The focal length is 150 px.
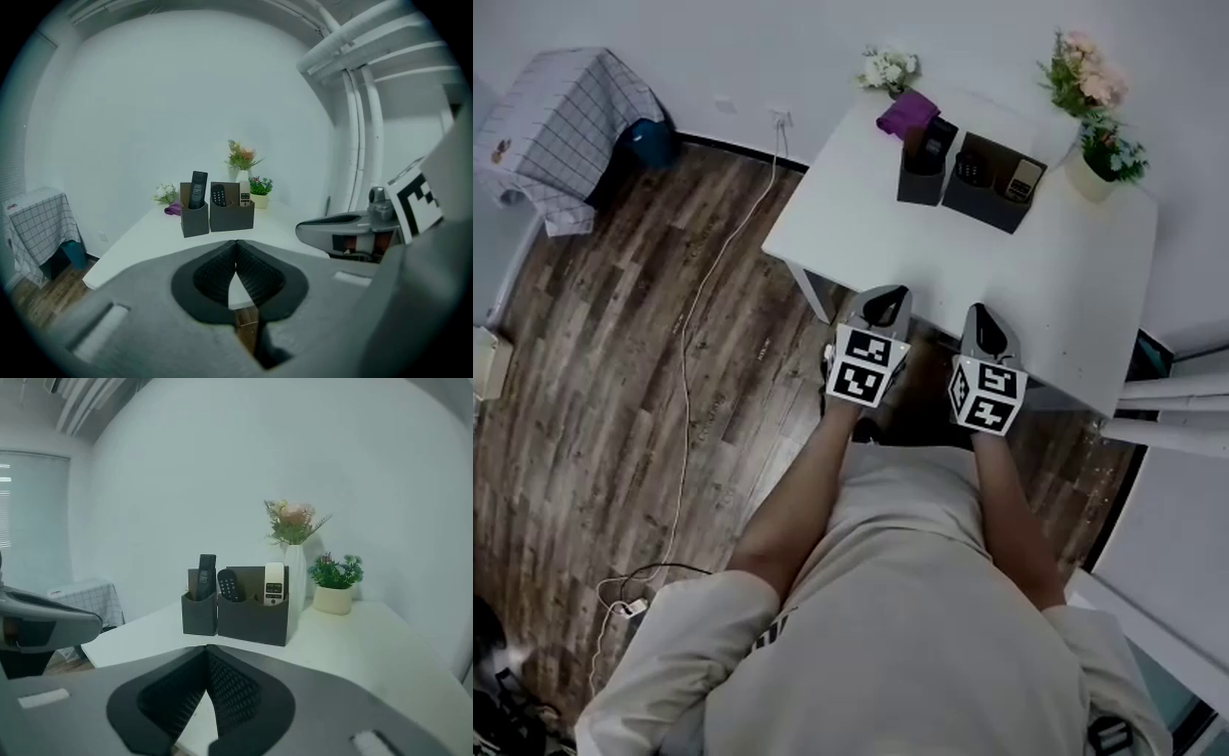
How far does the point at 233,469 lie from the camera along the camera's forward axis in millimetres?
661

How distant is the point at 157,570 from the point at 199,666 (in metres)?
0.983

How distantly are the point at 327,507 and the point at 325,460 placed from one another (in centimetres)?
19.1

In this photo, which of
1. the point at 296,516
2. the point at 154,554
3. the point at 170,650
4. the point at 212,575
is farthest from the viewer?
the point at 154,554

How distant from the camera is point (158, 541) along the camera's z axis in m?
0.899

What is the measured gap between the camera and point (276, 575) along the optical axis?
1.127 feet

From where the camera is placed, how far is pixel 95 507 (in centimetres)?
126.3

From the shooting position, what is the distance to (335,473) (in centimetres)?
51.2

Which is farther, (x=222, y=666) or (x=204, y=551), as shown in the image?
(x=204, y=551)

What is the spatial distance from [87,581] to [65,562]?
38.2cm

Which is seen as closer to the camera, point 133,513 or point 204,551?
point 204,551

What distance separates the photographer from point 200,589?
1.271ft

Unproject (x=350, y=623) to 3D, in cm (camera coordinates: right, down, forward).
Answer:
(32.1, 15.0, 37.9)

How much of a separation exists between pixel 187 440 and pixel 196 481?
28.5cm

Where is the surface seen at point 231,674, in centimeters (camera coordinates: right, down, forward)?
(-0.1, 5.8, 7.4)

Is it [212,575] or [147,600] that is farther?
[147,600]

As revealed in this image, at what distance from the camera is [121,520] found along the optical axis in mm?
1052

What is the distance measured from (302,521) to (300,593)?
21.0 cm

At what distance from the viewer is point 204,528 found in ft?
2.485

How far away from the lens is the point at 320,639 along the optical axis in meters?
0.325

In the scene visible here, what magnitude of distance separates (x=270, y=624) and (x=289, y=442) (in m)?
0.701

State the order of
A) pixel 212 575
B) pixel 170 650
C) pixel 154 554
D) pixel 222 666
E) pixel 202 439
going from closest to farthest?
pixel 222 666, pixel 170 650, pixel 212 575, pixel 202 439, pixel 154 554

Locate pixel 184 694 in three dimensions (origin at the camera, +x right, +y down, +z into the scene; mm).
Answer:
(-28, 76, 71)
